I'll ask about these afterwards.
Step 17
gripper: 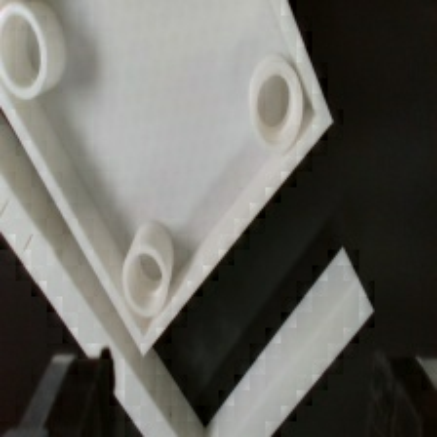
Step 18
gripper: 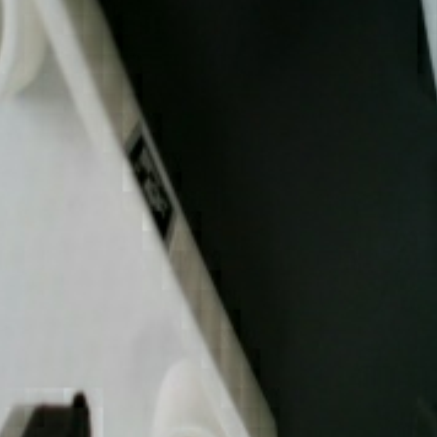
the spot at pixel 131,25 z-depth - 5.5 inches
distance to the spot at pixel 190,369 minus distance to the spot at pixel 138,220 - 1.3 inches
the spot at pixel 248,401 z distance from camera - 5.8 inches
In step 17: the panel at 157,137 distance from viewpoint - 8.9 inches
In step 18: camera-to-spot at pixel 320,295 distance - 6.3 inches
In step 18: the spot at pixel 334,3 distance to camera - 5.5 inches
